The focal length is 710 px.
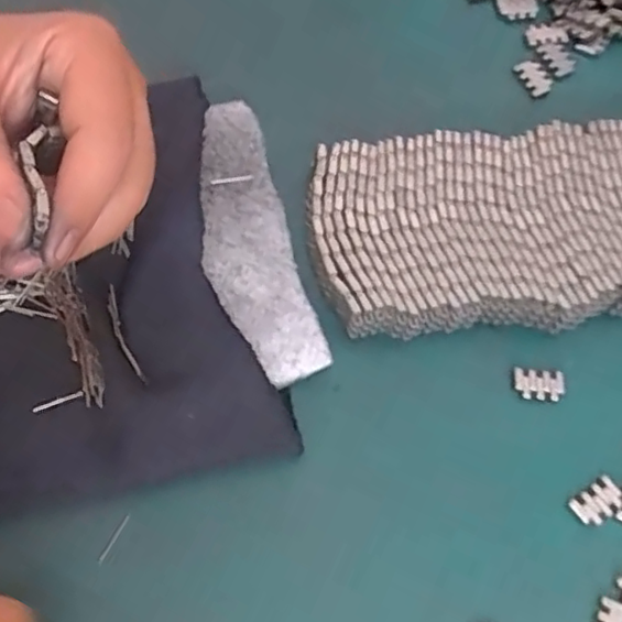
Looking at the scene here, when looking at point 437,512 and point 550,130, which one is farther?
point 550,130

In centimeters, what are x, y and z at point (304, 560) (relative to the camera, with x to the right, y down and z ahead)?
(-0.3, 9.4, 26.3)

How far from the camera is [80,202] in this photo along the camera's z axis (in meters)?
0.216

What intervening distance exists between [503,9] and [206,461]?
0.289 meters

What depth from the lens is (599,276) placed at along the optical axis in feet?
0.987

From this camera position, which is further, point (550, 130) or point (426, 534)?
point (550, 130)

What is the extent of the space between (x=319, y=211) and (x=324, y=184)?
0.57 inches

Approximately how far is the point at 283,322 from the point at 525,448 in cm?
11.0

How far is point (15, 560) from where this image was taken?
25.1 cm

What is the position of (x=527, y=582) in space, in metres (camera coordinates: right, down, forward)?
(0.080, 0.100, 0.264)

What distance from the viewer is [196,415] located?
267 mm

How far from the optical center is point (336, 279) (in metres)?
0.292

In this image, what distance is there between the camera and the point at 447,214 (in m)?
0.311

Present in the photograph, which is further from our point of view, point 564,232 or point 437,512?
point 564,232

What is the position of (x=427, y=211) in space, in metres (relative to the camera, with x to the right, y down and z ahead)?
(0.050, -0.042, 0.310)

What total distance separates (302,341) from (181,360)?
0.049m

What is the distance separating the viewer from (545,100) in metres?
0.372

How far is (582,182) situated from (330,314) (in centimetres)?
12.6

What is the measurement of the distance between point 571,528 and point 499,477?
0.032m

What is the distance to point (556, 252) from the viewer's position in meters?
0.305

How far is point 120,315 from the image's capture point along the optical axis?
282mm
